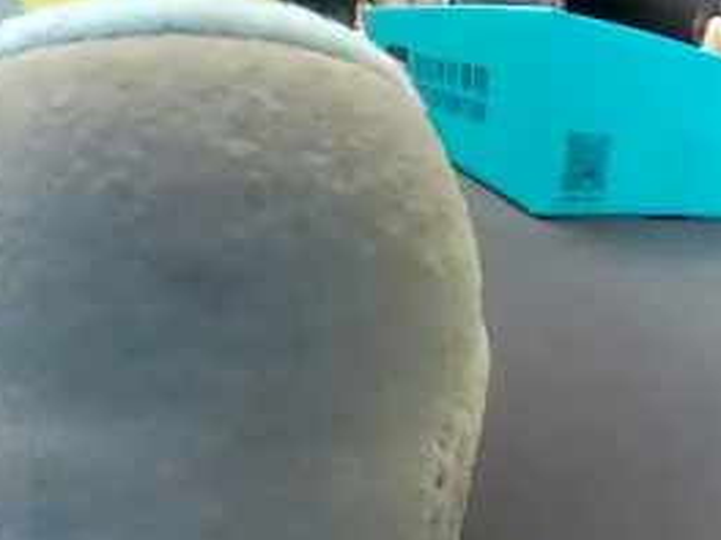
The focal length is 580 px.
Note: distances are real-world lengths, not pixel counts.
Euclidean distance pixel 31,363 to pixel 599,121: 40.6 cm
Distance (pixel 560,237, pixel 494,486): 23.8 cm
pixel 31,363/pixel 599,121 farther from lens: pixel 599,121
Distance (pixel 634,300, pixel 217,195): 29.2 cm
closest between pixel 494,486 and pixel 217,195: pixel 217,195
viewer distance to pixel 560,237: 36.4 cm
